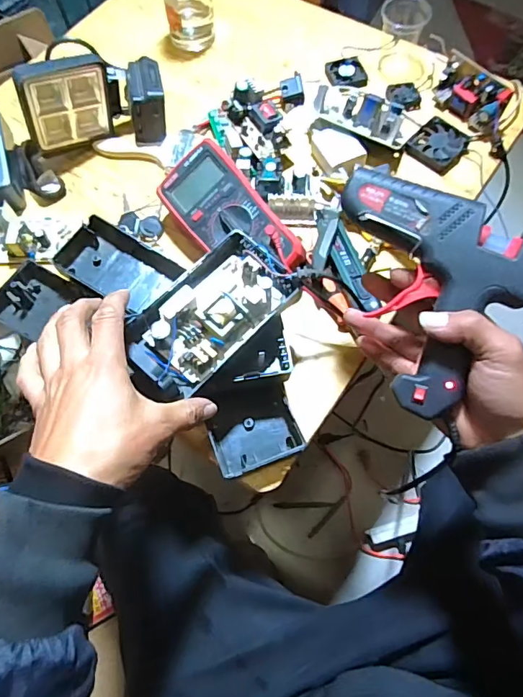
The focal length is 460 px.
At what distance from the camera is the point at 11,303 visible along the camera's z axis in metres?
0.524

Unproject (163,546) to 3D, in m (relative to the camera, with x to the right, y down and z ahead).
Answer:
(-0.111, 0.223, 0.511)

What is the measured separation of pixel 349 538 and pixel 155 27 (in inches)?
38.12

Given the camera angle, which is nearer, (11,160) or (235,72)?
(11,160)

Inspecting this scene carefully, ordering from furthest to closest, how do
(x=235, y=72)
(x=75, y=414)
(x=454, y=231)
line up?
(x=235, y=72)
(x=454, y=231)
(x=75, y=414)

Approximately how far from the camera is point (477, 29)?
1.519m

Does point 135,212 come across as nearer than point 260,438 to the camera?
No

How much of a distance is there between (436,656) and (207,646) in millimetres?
238

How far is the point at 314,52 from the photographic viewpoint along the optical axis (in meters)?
0.683

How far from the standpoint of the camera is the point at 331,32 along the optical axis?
69.4 cm

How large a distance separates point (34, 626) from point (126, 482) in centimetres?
9.1

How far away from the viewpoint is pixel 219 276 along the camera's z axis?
0.461 metres

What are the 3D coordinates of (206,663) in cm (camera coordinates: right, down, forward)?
(-5.7, 32.6, 46.9)

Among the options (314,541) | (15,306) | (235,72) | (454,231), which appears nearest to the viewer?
(454,231)

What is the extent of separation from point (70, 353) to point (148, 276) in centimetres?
22.7

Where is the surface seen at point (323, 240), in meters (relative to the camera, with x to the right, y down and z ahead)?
(0.069, -0.119, 0.520)

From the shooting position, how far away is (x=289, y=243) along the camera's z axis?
19.22 inches

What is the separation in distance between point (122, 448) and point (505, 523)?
0.280 m

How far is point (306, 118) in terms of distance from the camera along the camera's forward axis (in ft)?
2.095

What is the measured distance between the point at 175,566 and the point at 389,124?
0.576m

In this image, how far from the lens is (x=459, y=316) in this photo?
1.101ft

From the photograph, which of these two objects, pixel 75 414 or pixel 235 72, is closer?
pixel 75 414

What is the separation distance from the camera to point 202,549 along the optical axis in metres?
0.524
